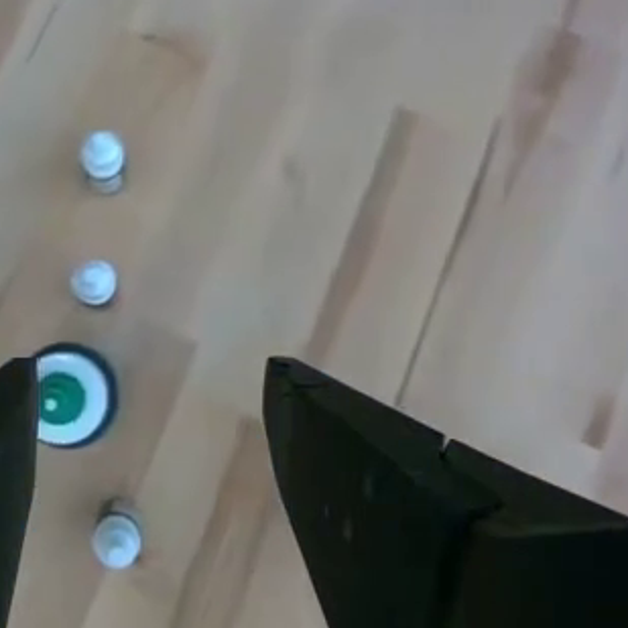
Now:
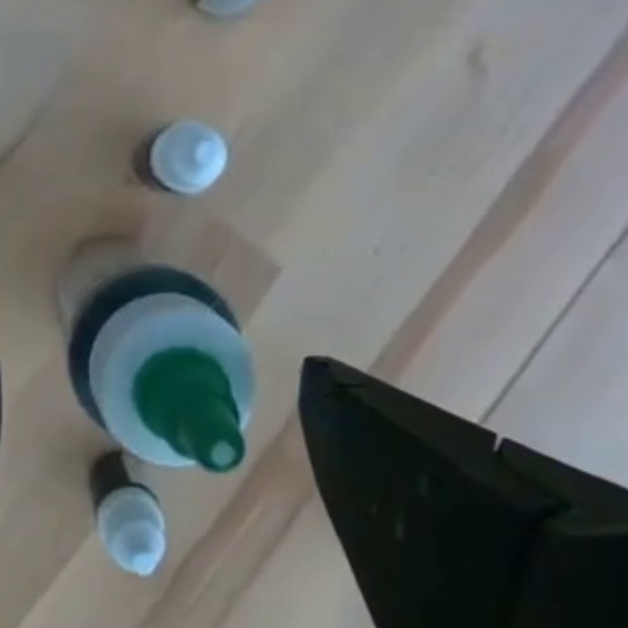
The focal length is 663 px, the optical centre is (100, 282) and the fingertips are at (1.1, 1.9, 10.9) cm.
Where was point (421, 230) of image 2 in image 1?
[291, 293]
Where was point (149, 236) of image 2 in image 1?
[97, 342]
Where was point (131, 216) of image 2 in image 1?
[82, 331]
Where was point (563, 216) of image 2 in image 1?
[397, 257]
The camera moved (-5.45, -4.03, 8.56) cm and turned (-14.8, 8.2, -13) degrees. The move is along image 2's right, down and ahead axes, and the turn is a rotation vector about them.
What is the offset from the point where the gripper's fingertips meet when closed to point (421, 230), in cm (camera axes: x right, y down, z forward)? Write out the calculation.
In image 1: (291, 293)
Lens distortion: small
Without the rotation = (291, 293) rotated by (14.8, -8.2, 13) degrees = (207, 154)
Disparity in x = 207 - 421 = -214 px
Pixels from centre = 207 - 100 = 107 px
Depth = (focal length * move right - pixels from centre * move ahead) / disparity = (663 * (-5.45) - 107 * 8.56) / (-214) = (-3613.35 - 915.92) / (-214) = -4529.27 / (-214) = 21.2 cm
Right of the camera = (x - centre x) * depth / focal length = (421 - 100) * 21.2 / 663 = 10.3 cm
Down from the camera = (y - centre y) * depth / focal length = (230 - 282) * 21.2 / 663 = -1.7 cm
Offset = (right, down, depth) - fingertips = (10.3, -1.7, 21.2) - (1.1, 1.9, 10.9) = (9.2, -3.6, 10.3) cm
If I closed now, would that point be between the fingertips? no
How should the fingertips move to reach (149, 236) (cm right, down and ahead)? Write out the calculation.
In image 1: (97, 342)
Lens distortion: small
Without the rotation = (97, 342) rotated by (14.8, -8.2, 13) degrees = (7, 157)
Disparity in x = 7 - 149 = -142 px
Pixels from centre = 7 - 100 = -93 px
Depth = (focal length * move right - pixels from centre * move ahead) / disparity = (663 * (-5.45) - (-93) * 8.56) / (-142) = (-3613.35 - (-796.08)) / (-142) = -2817.27 / (-142) = 19.8 cm
Right of the camera = (x - centre x) * depth / focal length = (149 - 100) * 19.8 / 663 = 1.5 cm
Down from the camera = (y - centre y) * depth / focal length = (236 - 282) * 19.8 / 663 = -1.4 cm
Offset = (right, down, depth) - fingertips = (1.5, -1.4, 19.8) - (1.1, 1.9, 10.9) = (0.4, -3.3, 8.9) cm
If I closed now, would that point be between the fingertips? no
